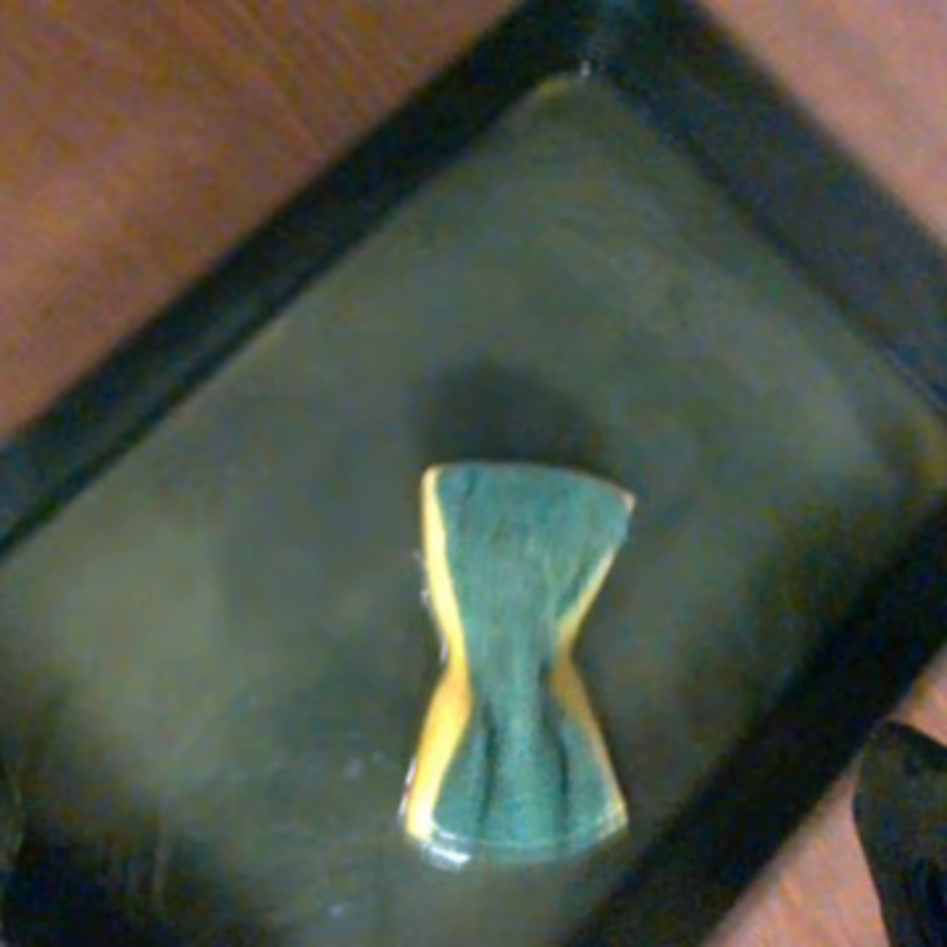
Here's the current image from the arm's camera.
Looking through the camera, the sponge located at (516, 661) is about 20.4 centimeters away.
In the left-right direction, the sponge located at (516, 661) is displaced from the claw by 1.8 centimeters to the right.
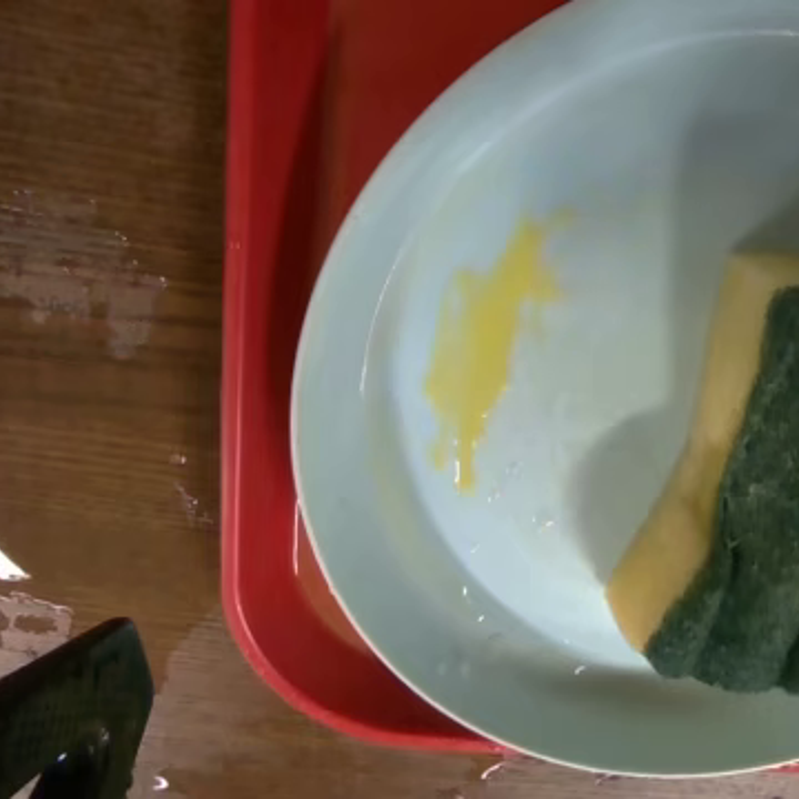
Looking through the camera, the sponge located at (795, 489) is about 14.5 centimeters away.
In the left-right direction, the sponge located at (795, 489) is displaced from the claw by 5.9 centimeters to the right.
